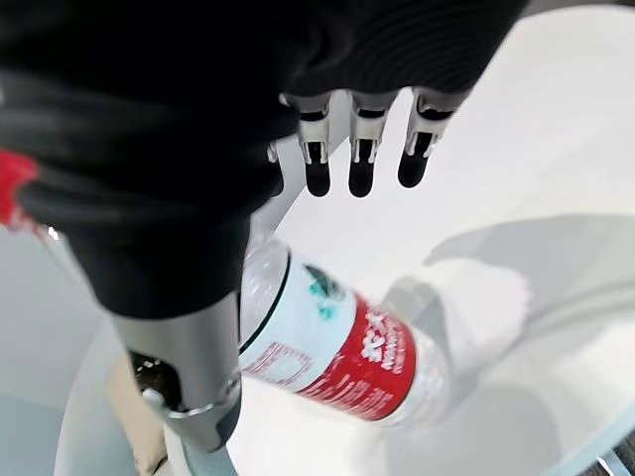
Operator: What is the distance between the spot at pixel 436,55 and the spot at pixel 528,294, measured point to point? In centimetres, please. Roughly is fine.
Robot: roughly 18 cm
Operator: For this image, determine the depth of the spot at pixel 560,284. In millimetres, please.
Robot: roughly 178 mm
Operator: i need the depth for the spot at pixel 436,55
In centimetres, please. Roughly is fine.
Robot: roughly 6 cm
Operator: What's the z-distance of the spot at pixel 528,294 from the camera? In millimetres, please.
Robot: roughly 188 mm
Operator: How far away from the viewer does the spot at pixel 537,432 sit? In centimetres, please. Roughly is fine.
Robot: roughly 15 cm
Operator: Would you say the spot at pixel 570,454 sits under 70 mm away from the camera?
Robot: no
